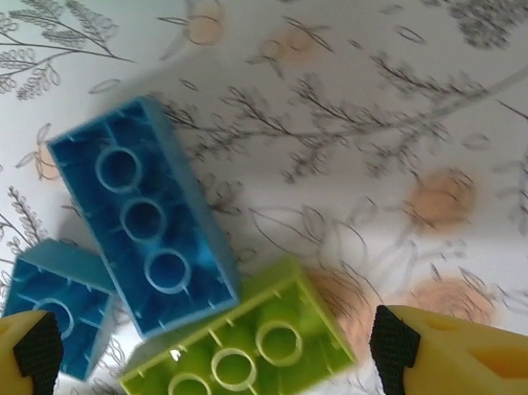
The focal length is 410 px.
Compared with the fingertips, the blue studded brick seen at x=143, y=214 sits off to the side by 2 cm left.
The approach depth from the fingertips to the blue studded brick seen at x=143, y=214 is about 4 cm.
